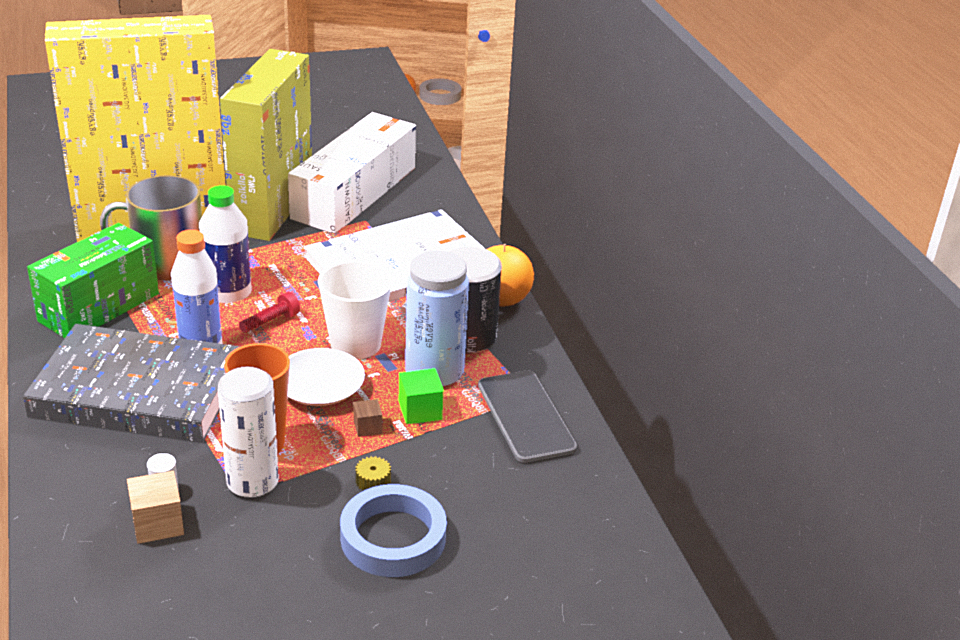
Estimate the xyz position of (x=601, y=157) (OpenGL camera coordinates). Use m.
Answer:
(0.189, 0.252, -1.975)

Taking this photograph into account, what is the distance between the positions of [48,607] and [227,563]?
6.56 inches

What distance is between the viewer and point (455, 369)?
1454 millimetres

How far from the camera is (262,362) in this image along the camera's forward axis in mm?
1341

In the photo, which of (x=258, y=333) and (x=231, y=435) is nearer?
(x=231, y=435)

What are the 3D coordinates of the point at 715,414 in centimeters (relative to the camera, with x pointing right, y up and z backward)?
(31.5, -12.6, -170.2)

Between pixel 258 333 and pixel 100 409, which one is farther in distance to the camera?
pixel 258 333

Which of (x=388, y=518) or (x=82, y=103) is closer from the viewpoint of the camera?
(x=388, y=518)

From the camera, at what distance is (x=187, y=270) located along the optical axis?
1.418 m

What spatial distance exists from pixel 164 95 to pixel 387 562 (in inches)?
27.73

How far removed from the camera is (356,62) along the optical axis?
2.180 meters

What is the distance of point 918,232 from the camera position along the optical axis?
3463 millimetres

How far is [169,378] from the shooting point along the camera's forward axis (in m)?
1.407

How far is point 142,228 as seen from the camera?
1.575 meters

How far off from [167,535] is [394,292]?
470 millimetres

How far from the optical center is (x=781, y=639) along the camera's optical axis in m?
1.602

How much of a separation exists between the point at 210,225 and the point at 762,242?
0.660 meters
